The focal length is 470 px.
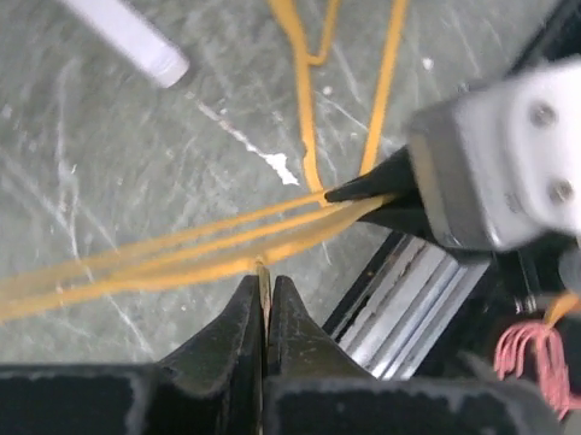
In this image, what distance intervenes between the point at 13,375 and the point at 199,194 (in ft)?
1.244

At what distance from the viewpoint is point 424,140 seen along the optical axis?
12.6 centimetres

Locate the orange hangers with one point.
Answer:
(150, 265)

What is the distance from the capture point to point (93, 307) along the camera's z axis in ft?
1.297

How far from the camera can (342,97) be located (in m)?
0.437

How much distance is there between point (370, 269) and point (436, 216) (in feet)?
1.107

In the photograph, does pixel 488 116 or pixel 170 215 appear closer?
pixel 488 116

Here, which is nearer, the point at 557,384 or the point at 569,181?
the point at 569,181

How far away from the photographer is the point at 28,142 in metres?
0.375

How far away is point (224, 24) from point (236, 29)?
11 millimetres

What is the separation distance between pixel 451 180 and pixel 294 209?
0.314 metres

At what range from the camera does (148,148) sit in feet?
1.305

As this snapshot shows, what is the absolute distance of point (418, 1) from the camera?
0.449m

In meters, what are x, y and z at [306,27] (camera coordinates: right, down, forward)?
(0.015, -0.170, 0.424)

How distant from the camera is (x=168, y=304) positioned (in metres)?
0.411

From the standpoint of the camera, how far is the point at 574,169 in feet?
0.382

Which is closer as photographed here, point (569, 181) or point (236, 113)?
point (569, 181)

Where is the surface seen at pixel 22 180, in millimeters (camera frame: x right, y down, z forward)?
(-214, -30, 375)
